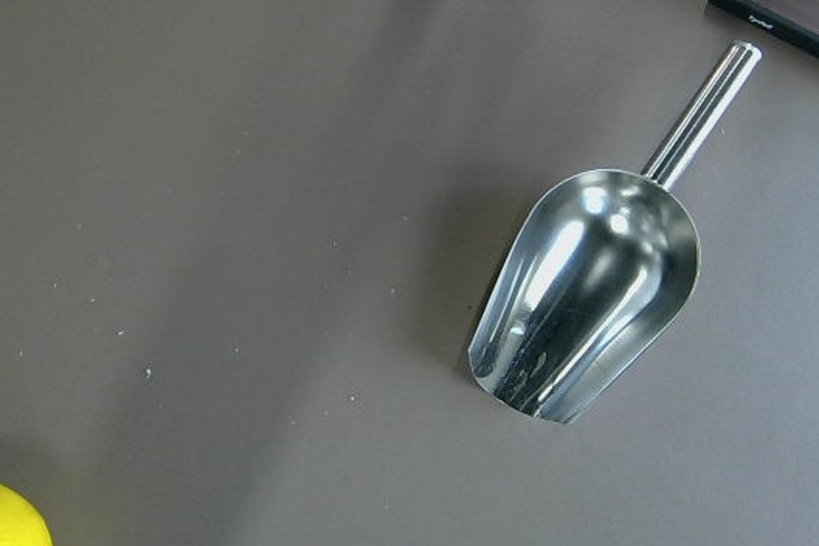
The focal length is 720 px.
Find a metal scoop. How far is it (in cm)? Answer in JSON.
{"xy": [601, 267], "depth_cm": 40.9}
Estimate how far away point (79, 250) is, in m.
0.405
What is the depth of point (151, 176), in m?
0.414
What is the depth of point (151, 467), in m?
0.391
